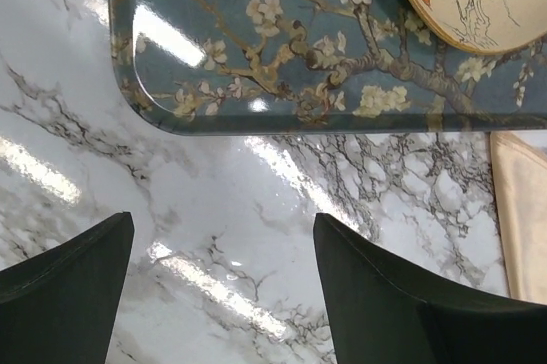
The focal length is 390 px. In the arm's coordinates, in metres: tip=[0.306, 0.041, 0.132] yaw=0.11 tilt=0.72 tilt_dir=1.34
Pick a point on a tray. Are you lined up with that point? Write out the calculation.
Tray: at (254, 31)
Where the gripper would land if it went straight down: (179, 167)
Offset right in the picture ~ 0.049 m
Offset up in the picture ~ 0.086 m
Picture right, in the arm's axes = (cos(yaw), sin(yaw)) = (cos(0.11), sin(0.11)) = (0.994, 0.110)
Picture up, in the arm's axes = (-sin(yaw), cos(yaw)) = (-0.110, 0.994)
Move = offset right * picture right + offset up * picture up = 0.049 * (0.994, 0.110) + 0.086 * (-0.110, 0.994) = (0.039, 0.091) m
Target = tip + move = (0.306, 0.041) + (0.039, 0.091) = (0.345, 0.132) m
Length of the move = sqrt(0.039**2 + 0.091**2) = 0.099 m
Lined up (within 0.02 m)? 0.099 >= 0.02, so no
